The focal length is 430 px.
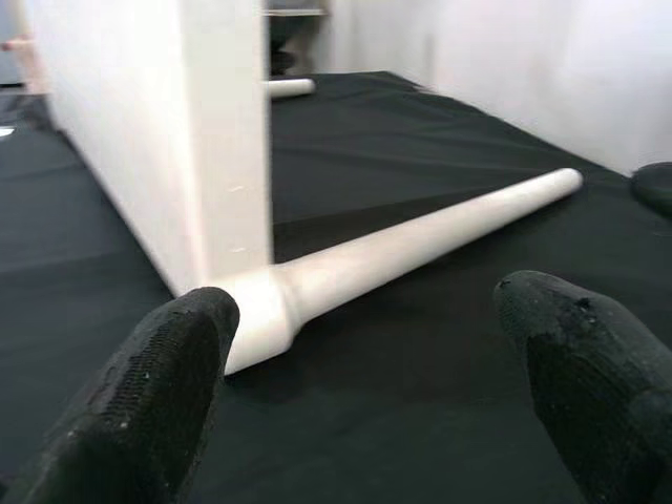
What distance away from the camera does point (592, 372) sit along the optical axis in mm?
67

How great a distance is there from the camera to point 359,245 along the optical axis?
0.273 meters

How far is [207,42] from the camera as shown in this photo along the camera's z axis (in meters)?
0.161

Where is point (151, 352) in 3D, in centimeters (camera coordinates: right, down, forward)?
(-3.1, 1.5, 6.9)

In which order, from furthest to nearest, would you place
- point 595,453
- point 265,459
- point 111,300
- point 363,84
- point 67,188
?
1. point 363,84
2. point 67,188
3. point 111,300
4. point 265,459
5. point 595,453

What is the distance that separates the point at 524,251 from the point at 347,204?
0.563 ft

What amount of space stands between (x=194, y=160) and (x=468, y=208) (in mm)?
228

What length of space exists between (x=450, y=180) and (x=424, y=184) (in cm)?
3.5

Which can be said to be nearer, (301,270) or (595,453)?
(595,453)

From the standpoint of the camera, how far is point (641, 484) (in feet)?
0.199

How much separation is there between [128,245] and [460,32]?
0.720 m

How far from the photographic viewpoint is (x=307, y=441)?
0.215m

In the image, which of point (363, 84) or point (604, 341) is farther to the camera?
point (363, 84)

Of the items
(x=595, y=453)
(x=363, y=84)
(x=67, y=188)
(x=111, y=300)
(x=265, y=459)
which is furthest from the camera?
(x=363, y=84)

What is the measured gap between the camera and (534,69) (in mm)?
685

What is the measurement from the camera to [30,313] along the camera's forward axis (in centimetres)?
28.2

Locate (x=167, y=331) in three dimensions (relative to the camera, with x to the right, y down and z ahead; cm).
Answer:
(-3.0, 1.3, 7.4)

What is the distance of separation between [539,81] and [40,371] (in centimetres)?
74.6

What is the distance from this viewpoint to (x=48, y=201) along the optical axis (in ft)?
1.362

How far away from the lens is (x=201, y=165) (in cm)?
18.8

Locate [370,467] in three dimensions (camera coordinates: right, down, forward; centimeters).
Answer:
(1.4, 10.2, 20.7)

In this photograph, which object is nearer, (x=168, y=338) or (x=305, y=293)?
(x=168, y=338)

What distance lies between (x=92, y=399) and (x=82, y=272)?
308mm
